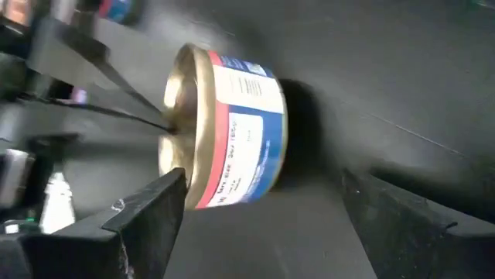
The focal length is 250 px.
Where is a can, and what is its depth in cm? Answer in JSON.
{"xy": [226, 109], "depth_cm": 11.2}
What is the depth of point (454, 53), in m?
0.106
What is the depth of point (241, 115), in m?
0.116
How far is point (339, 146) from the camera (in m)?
0.135
